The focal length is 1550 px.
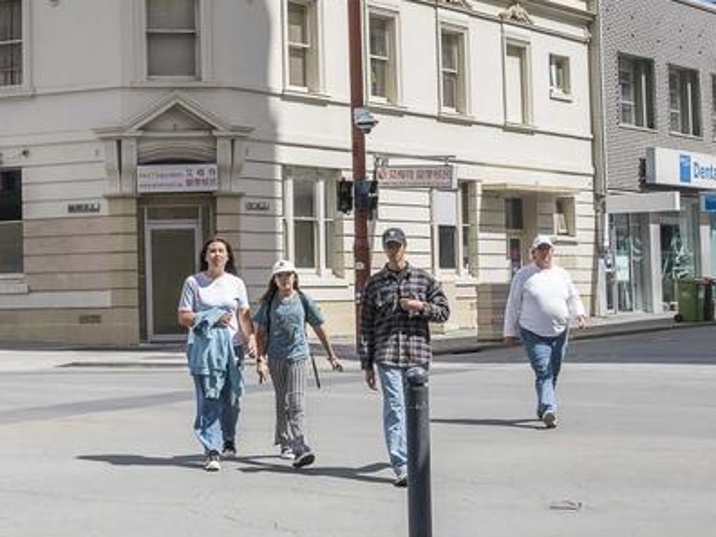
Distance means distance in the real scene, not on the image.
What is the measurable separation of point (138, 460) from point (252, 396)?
576 centimetres

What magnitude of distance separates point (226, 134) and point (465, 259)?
27.8 feet

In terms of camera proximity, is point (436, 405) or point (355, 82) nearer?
point (436, 405)

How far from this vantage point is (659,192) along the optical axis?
40585 mm

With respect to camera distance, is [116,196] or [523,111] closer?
[116,196]

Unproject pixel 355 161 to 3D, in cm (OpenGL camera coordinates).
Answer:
(-5, 184, -2672)

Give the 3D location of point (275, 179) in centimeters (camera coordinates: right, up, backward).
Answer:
(-159, 171, -2993)

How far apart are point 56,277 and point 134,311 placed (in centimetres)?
172

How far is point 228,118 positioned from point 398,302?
1862cm

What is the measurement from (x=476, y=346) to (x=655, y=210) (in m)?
11.9

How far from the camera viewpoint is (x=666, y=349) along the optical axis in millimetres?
25760

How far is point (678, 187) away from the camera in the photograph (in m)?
43.6

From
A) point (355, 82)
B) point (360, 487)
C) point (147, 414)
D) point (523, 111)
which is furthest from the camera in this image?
point (523, 111)

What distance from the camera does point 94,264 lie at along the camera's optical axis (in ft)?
94.8

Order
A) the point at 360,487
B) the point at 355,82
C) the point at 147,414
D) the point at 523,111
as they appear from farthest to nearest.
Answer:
1. the point at 523,111
2. the point at 355,82
3. the point at 147,414
4. the point at 360,487

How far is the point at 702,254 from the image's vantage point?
147ft

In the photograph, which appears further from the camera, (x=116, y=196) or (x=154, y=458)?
(x=116, y=196)

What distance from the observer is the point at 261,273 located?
29.6 m

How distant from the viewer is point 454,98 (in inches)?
1385

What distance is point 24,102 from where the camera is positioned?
2952 centimetres

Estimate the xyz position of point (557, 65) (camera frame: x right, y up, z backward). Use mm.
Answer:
(5048, 5115, -39150)

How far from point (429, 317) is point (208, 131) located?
1836 cm

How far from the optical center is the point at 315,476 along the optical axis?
36.8 ft
